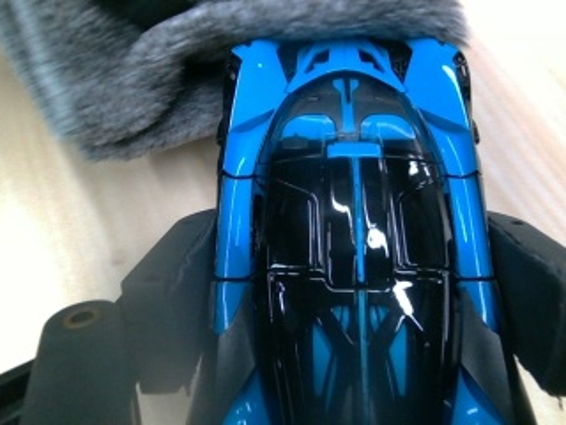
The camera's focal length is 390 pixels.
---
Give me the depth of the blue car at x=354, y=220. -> 7.1 centimeters
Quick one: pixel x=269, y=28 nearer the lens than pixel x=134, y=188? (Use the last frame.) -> yes
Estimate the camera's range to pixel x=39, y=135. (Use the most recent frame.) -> 17.0 centimeters
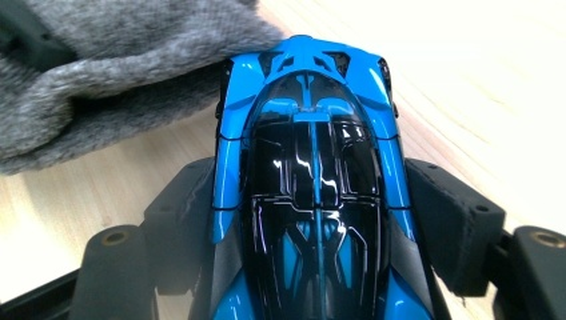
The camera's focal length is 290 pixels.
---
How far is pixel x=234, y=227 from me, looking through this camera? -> 7.3 centimeters
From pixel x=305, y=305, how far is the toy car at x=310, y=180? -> 2.8 centimeters
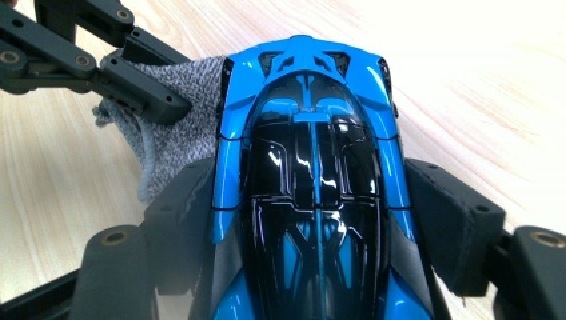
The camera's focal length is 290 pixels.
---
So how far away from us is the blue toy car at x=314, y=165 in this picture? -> 7.3 centimeters
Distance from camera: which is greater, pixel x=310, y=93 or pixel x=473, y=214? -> pixel x=310, y=93
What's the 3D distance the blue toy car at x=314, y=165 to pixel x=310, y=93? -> 2.6 centimeters
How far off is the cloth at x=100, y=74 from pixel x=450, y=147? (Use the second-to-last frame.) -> 19.5 centimeters
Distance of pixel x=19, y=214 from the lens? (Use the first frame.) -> 15.8 centimeters
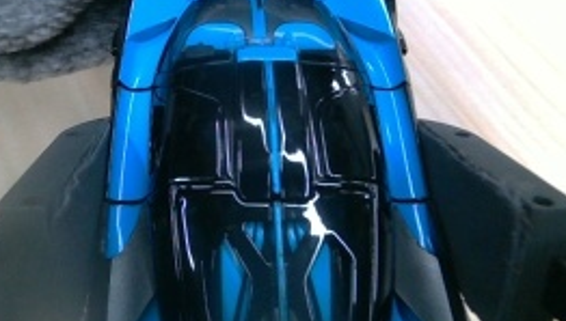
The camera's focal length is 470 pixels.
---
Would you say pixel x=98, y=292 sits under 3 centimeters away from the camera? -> no
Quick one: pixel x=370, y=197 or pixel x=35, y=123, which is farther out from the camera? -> pixel x=35, y=123
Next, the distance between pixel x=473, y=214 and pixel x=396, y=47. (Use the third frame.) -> 24.1 centimeters
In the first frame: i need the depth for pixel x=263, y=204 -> 7.9 centimeters
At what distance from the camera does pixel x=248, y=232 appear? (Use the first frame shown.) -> 7.9 centimeters
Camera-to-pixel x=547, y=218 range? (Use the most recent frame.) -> 6.8 centimeters
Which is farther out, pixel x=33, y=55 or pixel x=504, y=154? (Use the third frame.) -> pixel x=504, y=154
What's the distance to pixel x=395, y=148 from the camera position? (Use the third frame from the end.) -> 8.4 centimeters
